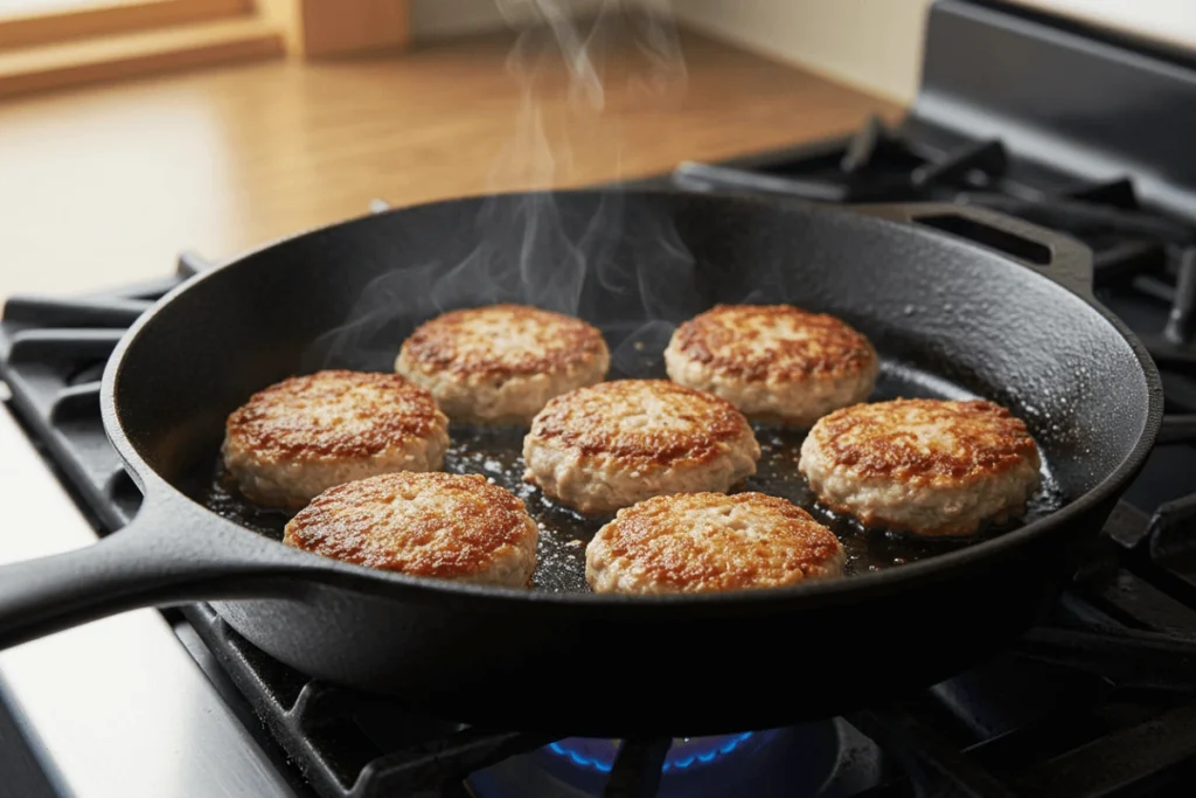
**Question:** I need the actual distance from the skillet handle at x=1002, y=238 to the skillet rim at x=646, y=603, not the on-screen one.
**Answer:** 14.1 inches

**Question:** I need the actual distance from the browned sausage patty at x=710, y=546 to the burner at x=676, y=753, not the on-screen one.
**Answer:** 2.5 inches

**Question:** I'd like the real length of the browned sausage patty at x=710, y=546, please.
**Answer:** 3.1 inches

**Question:** What is the true length of the skillet rim at x=646, y=603, not its size in pixels?
**Answer:** 10.5 inches

